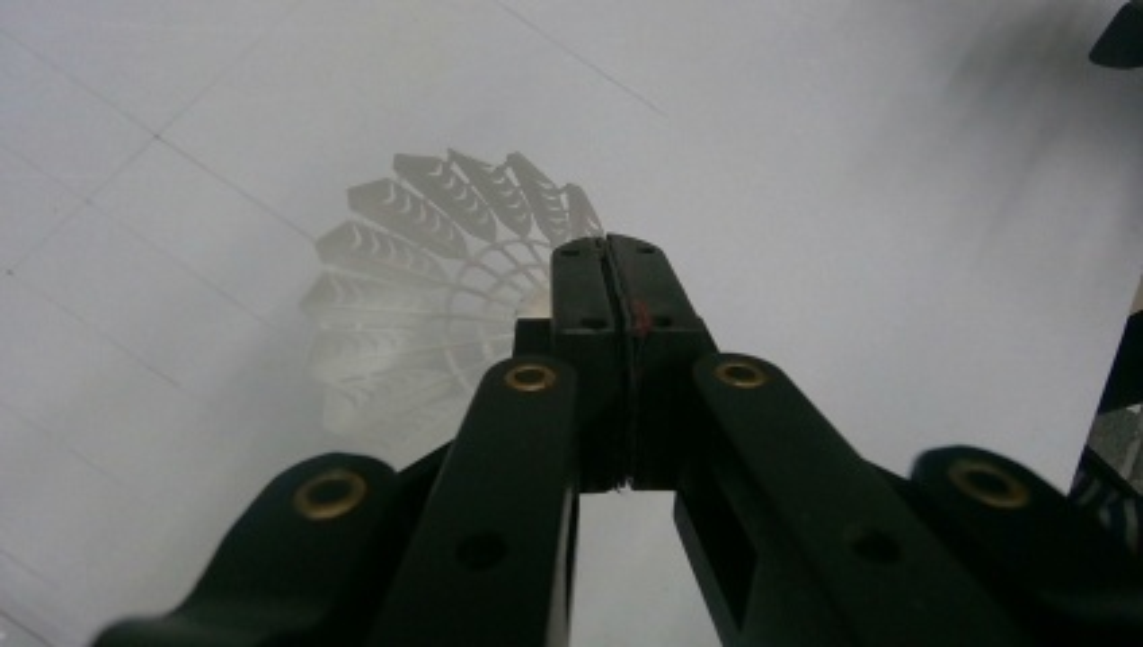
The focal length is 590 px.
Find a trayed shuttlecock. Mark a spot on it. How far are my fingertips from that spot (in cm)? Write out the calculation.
Where the fingertips would meet: pixel (598, 299), depth ≈ 10.8 cm
Trayed shuttlecock: pixel (413, 359), depth ≈ 19.0 cm
Forward = object depth - fingertip depth = 19.0 - 10.8 = 8.2 cm
Right of the fingertips ≈ -5.6 cm
Down from the fingertips ≈ 1.6 cm
Distance = √(forward² + right² + down²) = √(8.2² + (-5.6)² + 1.6²) = 10.1 cm
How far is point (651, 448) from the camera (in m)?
0.09
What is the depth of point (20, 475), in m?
0.17
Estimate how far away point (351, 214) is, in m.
0.20
